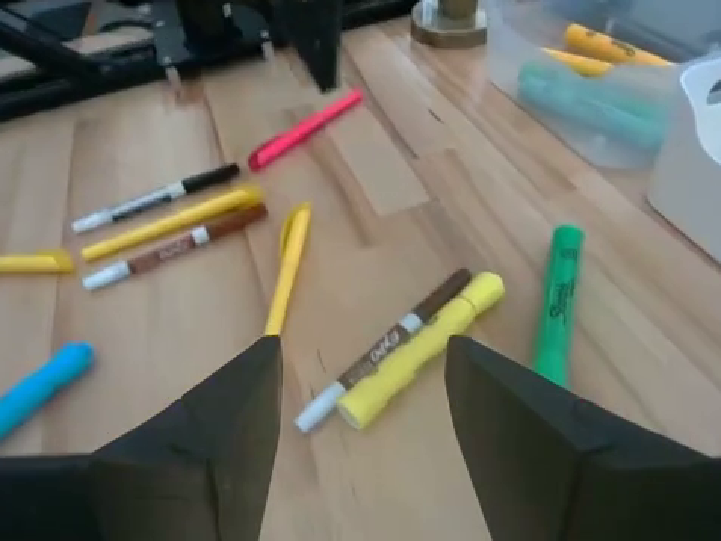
[request] Please report the distance between the lens and the point at (95, 26).
1. 627 mm 2. 1370 mm
[reply] 1. 627 mm
[request] If I drew a straight line from the point at (43, 438) to the point at (126, 210), how long would it be?
1. 71 mm 2. 114 mm 3. 183 mm
[reply] 3. 183 mm
[request] Looking at this photo, what's the depth of the markers near (417, 349)?
1. 263 mm 2. 403 mm
[reply] 1. 263 mm
[request] I want to know how far the point at (351, 302) is from the camera.
1. 302 mm 2. 1119 mm 3. 581 mm 4. 157 mm
[reply] 1. 302 mm
